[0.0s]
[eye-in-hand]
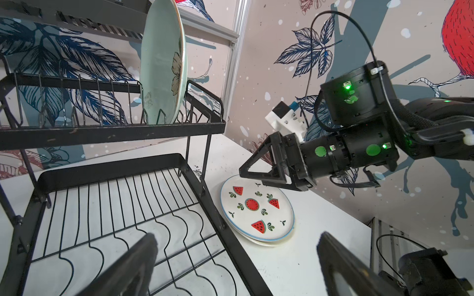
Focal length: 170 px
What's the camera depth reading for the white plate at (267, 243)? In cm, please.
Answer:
about 37.5 cm
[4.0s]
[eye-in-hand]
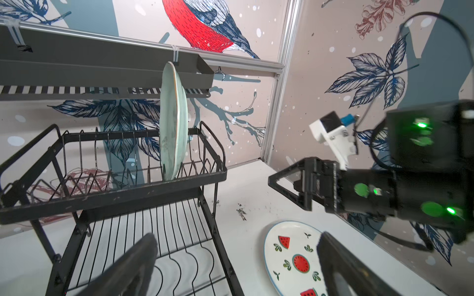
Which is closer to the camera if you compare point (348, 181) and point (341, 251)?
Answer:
point (341, 251)
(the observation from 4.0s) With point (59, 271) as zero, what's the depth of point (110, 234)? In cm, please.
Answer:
about 14.2 cm
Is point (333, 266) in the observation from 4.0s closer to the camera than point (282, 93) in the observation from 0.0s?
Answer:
yes
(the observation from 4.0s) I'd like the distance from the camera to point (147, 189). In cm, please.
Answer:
about 22.7 cm
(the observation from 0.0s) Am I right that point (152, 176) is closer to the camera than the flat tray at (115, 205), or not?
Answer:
no
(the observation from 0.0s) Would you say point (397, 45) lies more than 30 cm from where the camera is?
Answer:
yes
